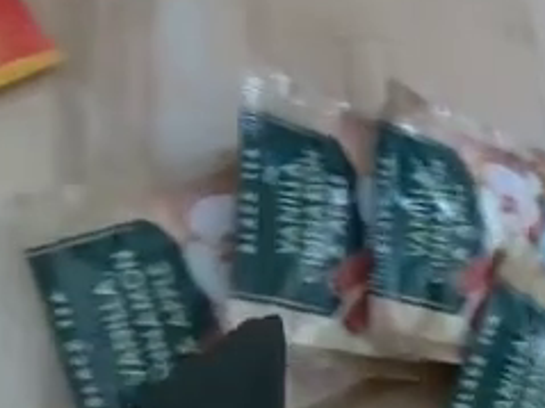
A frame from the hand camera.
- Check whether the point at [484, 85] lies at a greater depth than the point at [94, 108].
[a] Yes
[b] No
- a
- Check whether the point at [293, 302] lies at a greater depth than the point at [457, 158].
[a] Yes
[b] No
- b
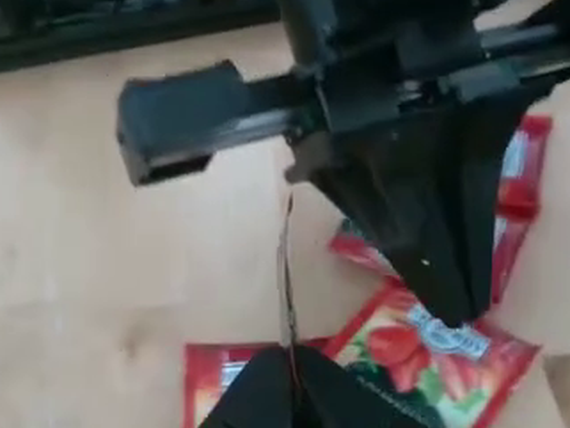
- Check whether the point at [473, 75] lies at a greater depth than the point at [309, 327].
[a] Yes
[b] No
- b
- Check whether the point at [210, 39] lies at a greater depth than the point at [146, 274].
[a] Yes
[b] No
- a
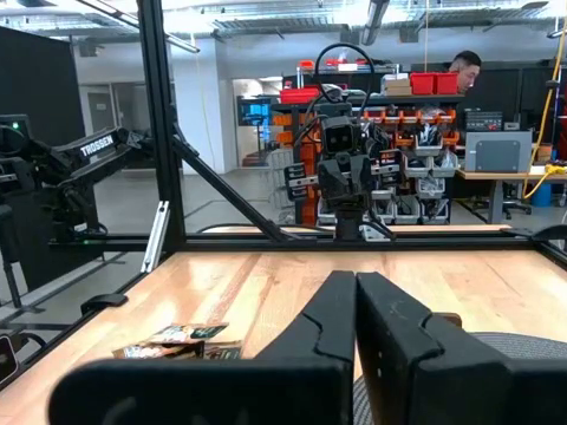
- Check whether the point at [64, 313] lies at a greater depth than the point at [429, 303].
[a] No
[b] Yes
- b
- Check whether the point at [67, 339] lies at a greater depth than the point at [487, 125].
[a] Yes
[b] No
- b
